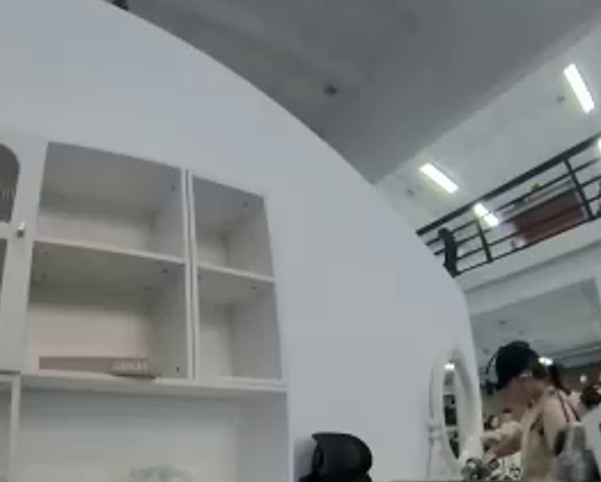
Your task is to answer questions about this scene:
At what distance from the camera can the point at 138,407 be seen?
2.743 ft

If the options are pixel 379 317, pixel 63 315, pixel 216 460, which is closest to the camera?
pixel 63 315

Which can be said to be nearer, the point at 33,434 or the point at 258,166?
the point at 33,434

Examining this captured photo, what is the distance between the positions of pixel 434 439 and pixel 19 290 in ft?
6.62

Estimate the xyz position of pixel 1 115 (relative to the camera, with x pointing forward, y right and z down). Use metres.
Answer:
(0.977, -0.963, -0.548)

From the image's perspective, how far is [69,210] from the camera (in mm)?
973

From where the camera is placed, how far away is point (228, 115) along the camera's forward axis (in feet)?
5.82

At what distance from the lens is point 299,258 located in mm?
1580

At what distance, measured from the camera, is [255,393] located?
913 millimetres

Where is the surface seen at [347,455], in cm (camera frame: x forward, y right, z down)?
(115.3, 22.3, 72.7)

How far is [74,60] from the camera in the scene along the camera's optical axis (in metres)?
1.34

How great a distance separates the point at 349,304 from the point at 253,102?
1165mm

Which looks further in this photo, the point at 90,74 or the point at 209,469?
the point at 90,74

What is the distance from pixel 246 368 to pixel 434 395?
1.32 m

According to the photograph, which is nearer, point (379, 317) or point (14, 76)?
point (14, 76)

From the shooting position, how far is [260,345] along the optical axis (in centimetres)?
103.7

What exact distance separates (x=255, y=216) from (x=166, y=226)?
0.31 meters

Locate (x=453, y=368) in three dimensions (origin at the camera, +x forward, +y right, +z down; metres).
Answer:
(2.116, 0.944, 0.675)

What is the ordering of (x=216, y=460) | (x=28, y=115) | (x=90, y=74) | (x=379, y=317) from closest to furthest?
(x=216, y=460), (x=28, y=115), (x=90, y=74), (x=379, y=317)

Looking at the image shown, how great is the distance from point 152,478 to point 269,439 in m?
0.38

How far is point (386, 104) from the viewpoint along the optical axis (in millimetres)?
6172

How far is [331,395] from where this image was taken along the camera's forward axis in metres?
1.36

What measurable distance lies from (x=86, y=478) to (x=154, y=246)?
0.76m
